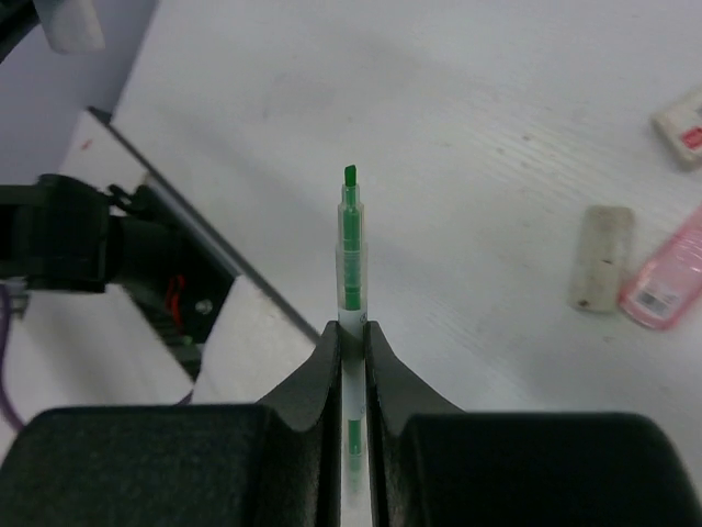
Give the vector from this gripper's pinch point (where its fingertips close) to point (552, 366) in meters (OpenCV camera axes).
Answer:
(0.107, 0.035, 0.085)

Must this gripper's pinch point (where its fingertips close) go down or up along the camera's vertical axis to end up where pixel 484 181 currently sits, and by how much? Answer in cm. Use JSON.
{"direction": "up", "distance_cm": 7.3}

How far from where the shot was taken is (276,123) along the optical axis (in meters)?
0.374

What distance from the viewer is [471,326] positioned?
262 mm

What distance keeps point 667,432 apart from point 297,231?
0.877 ft

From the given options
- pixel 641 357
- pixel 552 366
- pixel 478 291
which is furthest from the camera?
pixel 478 291

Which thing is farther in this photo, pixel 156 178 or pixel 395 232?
pixel 156 178

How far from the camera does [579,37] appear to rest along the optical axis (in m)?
0.242

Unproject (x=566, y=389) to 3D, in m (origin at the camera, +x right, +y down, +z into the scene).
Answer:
(0.111, 0.064, 0.229)

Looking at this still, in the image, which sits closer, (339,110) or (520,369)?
(520,369)

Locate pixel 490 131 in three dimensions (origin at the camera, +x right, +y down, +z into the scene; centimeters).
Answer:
(8.1, -8.6, 26.7)

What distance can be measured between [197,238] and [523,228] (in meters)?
0.291

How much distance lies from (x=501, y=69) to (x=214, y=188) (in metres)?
0.276

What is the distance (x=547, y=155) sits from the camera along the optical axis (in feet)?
0.808

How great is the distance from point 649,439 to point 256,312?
0.340 m

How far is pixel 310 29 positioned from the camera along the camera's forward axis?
1.187ft

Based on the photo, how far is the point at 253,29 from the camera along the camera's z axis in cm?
40.5

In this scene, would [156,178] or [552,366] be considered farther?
[156,178]

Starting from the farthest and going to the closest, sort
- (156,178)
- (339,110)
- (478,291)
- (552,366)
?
(156,178)
(339,110)
(478,291)
(552,366)

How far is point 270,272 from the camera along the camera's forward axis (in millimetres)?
360

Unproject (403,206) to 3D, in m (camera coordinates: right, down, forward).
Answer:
(0.030, -0.043, 0.296)

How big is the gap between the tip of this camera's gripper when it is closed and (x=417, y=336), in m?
0.139

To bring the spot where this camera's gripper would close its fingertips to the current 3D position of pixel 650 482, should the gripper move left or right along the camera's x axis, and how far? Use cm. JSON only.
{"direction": "right", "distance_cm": 2.2}

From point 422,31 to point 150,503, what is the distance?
1.093 ft

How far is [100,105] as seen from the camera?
1.884 ft

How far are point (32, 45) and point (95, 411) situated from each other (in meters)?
0.642

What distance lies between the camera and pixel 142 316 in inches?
18.08
